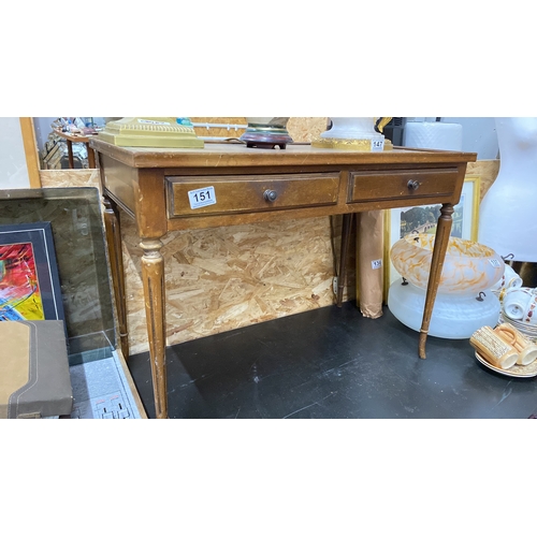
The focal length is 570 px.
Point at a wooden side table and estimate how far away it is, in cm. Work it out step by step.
Position in the image: (255, 201)
Edge pixels: (106, 230), (474, 159)
Size in the image = √((474 - 106)² + (230 - 159)²) = 375 px
Actual size ≈ 88.1 cm
Distance = focal length × actual size / size in the image = 570 × 88.1 / 375 = 133.9 cm
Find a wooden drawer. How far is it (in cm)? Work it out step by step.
Position in the image: (248, 192)
Edge pixels: (169, 197), (338, 188)
Size in the image = √((338 - 169)² + (197 - 188)²) = 169 px
Actual size ≈ 39.1 cm
Distance = focal length × actual size / size in the image = 570 × 39.1 / 169 = 131.9 cm
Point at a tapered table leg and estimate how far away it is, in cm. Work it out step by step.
Position in the image: (155, 319)
Edge pixels: (150, 240), (161, 418)
Size in the image = √((161 - 150)² + (418 - 240)²) = 178 px
Actual size ≈ 40.7 cm
Distance = focal length × actual size / size in the image = 570 × 40.7 / 178 = 130.3 cm
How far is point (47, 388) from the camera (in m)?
1.387
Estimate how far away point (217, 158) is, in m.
1.251
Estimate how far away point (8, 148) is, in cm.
153.7
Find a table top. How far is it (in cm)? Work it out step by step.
Position in the image: (271, 155)
Edge pixels: (90, 145), (474, 158)
Size in the image = √((474 - 90)² + (158 - 145)²) = 384 px
Actual size ≈ 87.2 cm
Distance = focal length × actual size / size in the image = 570 × 87.2 / 384 = 129.4 cm
